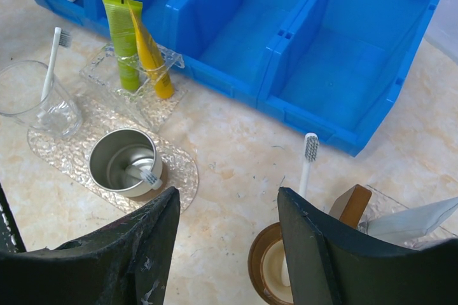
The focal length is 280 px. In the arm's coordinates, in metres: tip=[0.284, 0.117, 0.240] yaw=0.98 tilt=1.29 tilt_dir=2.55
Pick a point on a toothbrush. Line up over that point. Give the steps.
Toothbrush: pixel (62, 36)
Going straight down, the gripper lands at: (232, 241)
Error right in the image: about -0.187 m
Error up in the image: about 0.198 m
Image right, in the arm's axes = (cos(yaw), sin(yaw)) = (cos(0.98), sin(0.98)) = (0.557, 0.830)
Image up, in the arm's axes = (-sin(yaw), cos(yaw)) = (-0.830, 0.557)
Move = error right * image right + error up * image up = -0.187 * (0.557, 0.830) + 0.198 * (-0.830, 0.557) = (-0.268, -0.045) m
New position = tip + move = (0.284, 0.117) + (-0.268, -0.045) = (0.016, 0.072) m
Length of the move = sqrt((-0.268)^2 + (-0.045)^2) = 0.272 m
Lined up to begin with (within 0.02 m)? 0.272 >= 0.02, so no
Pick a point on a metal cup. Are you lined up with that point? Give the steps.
Metal cup: pixel (123, 149)
Going straight down, the gripper lands at: (232, 241)
Error right in the image: about -0.141 m
Error up in the image: about 0.109 m
Image right, in the arm's axes = (cos(yaw), sin(yaw)) = (cos(0.98), sin(0.98)) = (0.557, 0.830)
Image up, in the arm's axes = (-sin(yaw), cos(yaw)) = (-0.830, 0.557)
Move = error right * image right + error up * image up = -0.141 * (0.557, 0.830) + 0.109 * (-0.830, 0.557) = (-0.169, -0.056) m
New position = tip + move = (0.284, 0.117) + (-0.169, -0.056) = (0.115, 0.061) m
Length of the move = sqrt((-0.169)^2 + (-0.056)^2) = 0.178 m
Lined up (within 0.02 m)? 0.178 >= 0.02, so no
